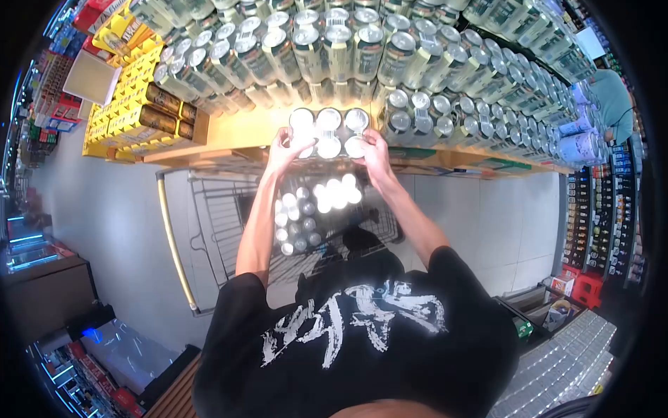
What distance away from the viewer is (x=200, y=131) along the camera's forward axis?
24.31 inches

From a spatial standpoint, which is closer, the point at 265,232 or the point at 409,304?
the point at 409,304

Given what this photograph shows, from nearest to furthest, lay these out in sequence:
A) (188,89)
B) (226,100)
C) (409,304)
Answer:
(409,304) < (188,89) < (226,100)

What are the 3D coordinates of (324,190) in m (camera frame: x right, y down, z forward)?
(-0.038, -0.073, 0.876)

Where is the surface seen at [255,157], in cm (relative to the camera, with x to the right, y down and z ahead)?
(-32.1, -20.9, 82.7)

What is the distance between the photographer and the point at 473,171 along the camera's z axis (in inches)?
43.03

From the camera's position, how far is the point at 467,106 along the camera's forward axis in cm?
49.0

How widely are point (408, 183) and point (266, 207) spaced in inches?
45.82

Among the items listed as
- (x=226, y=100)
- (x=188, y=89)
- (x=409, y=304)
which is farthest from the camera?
(x=226, y=100)

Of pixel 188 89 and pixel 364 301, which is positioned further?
pixel 188 89

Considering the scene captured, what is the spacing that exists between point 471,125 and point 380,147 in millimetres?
323

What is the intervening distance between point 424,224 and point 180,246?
1765 mm

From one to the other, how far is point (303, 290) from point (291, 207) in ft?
1.235

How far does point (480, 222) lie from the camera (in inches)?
58.94

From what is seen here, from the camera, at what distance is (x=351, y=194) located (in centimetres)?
84.6

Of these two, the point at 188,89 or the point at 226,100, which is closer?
the point at 188,89

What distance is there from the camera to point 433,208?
5.179ft

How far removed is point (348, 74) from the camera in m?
0.468

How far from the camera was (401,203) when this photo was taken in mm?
427

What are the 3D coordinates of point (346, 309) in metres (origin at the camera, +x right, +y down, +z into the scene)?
(0.022, 0.165, 0.330)

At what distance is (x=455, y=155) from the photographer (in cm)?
93.3

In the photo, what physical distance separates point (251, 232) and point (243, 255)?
1.95 inches

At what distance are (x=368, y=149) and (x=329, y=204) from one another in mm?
447
